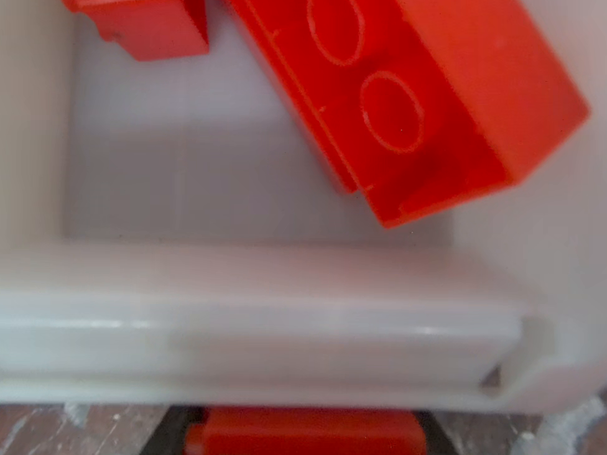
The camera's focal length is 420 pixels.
Prompt: Estimate the distance between the camera and the spot at (123, 284). (in millimeters) A rough figure will do. Use a full sentence.
Response: The z-distance from the camera to the spot at (123, 284) is 71 mm.

Prompt: Looking at this photo, what's the depth of the spot at (106, 209) in millimeters? A rough figure will do. Use a full sentence.
Response: The distance from the camera to the spot at (106, 209) is 106 mm.

Prompt: is the spot at (289, 110) behind the spot at (105, 7) depth-wise
Answer yes or no.
Response: yes

Prompt: Quick one: depth of the spot at (539, 394) in millimeters? A rough figure will do. Use a full sentence.
Response: The spot at (539, 394) is at a depth of 76 mm.

Prompt: Distance of the spot at (188, 92) from the lens in millimeters? A rough figure will do. Use a full sentence.
Response: The image puts the spot at (188, 92) at a depth of 106 mm.

Prompt: So is the spot at (226, 132) further from the camera than 50 mm, would you say? Answer yes or no.
Response: yes

Prompt: How long would a straight line from the spot at (123, 284) to the spot at (289, 110) be in millimeters? A rough figure will do. Use a full sentence.
Response: distance from the spot at (123, 284) to the spot at (289, 110) is roughly 58 mm

